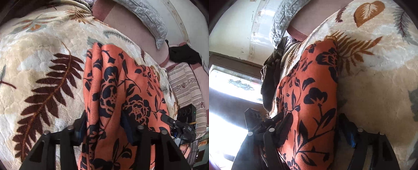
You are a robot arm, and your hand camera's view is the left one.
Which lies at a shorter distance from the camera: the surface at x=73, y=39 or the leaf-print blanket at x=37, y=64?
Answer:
It looks like the leaf-print blanket at x=37, y=64 is nearer.
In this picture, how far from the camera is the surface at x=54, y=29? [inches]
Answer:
5.4 inches from the camera.
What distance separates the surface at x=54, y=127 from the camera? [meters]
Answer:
Estimated at 0.083 meters.
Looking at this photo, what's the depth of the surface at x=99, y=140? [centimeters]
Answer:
Roughly 7.5 centimeters from the viewpoint.
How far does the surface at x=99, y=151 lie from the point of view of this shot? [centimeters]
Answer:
6.8 centimeters or so.
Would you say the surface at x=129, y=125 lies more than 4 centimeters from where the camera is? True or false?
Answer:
True.
